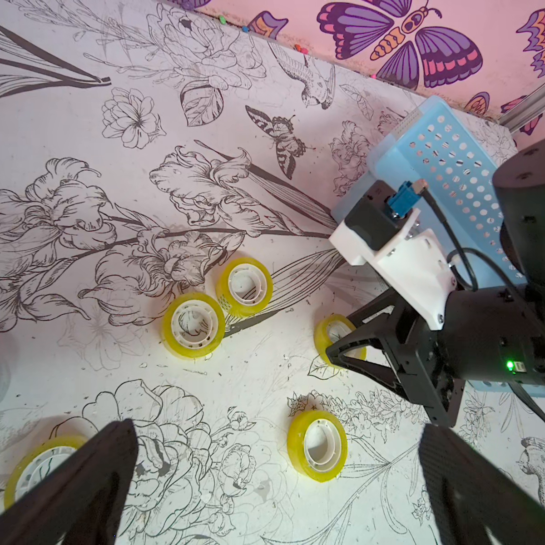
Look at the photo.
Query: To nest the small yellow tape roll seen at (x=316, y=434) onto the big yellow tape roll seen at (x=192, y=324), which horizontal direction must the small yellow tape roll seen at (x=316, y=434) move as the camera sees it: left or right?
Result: left
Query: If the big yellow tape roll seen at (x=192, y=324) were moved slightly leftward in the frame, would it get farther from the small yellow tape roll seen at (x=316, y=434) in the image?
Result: yes
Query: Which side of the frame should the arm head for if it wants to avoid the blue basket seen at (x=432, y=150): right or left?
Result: left
